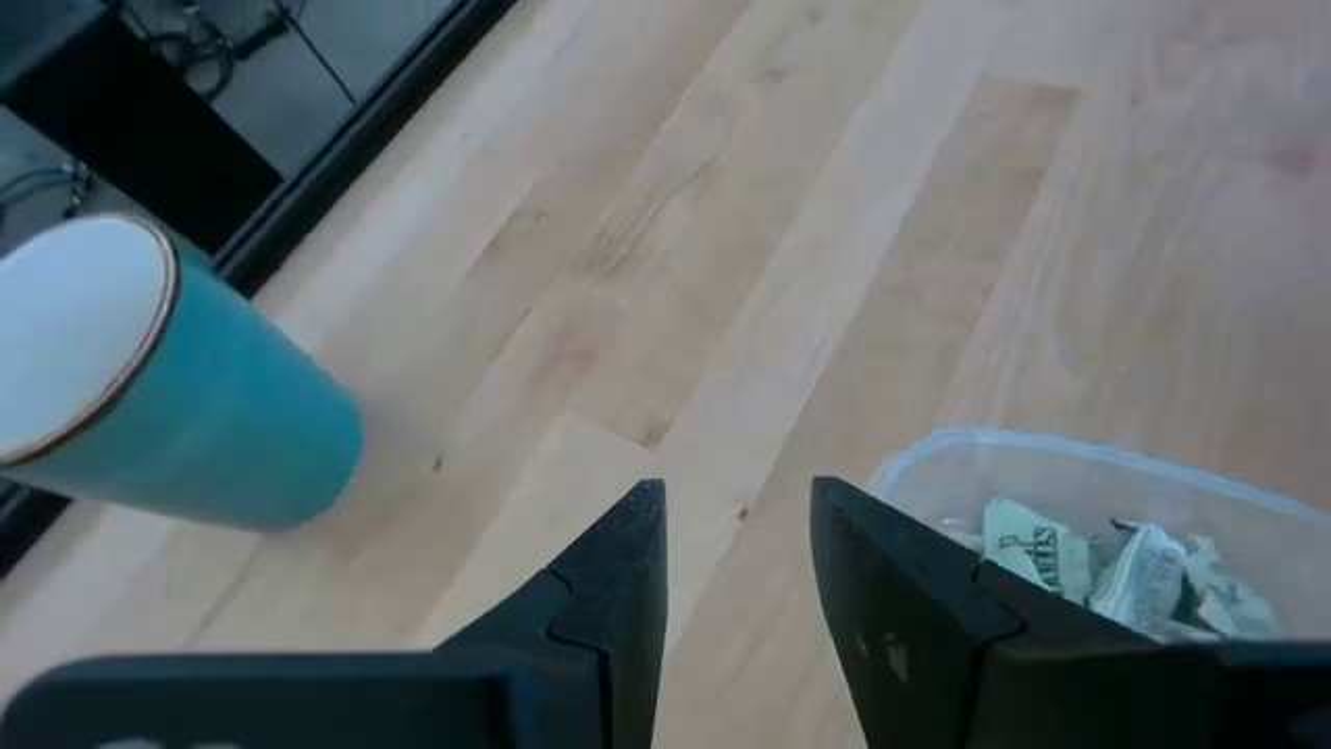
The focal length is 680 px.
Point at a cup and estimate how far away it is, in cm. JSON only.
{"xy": [177, 417], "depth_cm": 22.5}
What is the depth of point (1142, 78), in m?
0.32
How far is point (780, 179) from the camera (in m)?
0.34
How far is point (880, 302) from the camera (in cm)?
29.7
